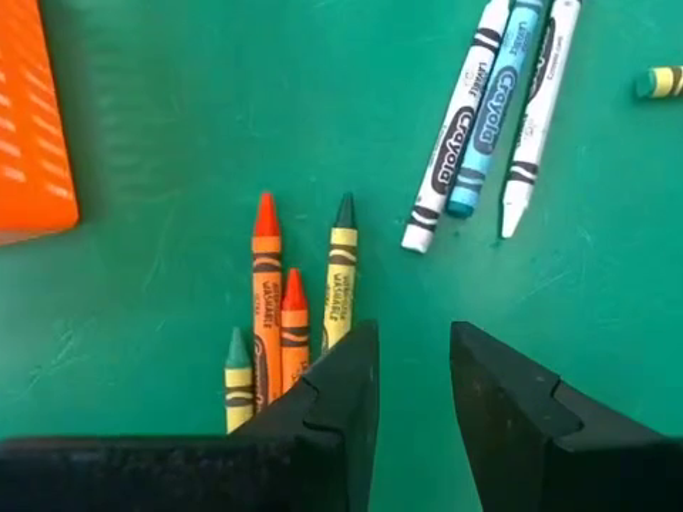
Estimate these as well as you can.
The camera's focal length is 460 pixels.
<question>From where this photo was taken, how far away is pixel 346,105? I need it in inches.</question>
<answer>6.1 inches</answer>
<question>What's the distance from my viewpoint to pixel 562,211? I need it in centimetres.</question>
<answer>14.4 centimetres</answer>
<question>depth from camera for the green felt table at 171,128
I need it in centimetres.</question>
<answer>16.1 centimetres</answer>
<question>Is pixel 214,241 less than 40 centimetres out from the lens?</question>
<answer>yes</answer>
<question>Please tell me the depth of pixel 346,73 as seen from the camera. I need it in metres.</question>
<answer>0.154 metres</answer>
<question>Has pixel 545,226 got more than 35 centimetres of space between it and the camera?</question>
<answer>no</answer>
